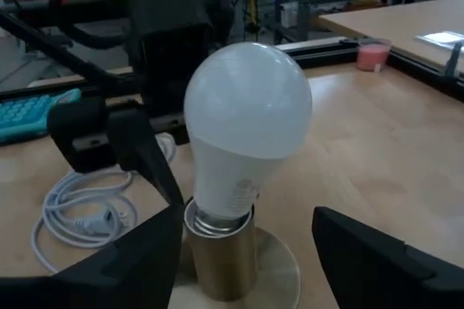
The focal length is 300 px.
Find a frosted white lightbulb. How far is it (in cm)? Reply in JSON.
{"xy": [248, 93], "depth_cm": 9.9}
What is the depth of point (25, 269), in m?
0.248
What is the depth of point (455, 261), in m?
0.209
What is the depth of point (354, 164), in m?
0.312
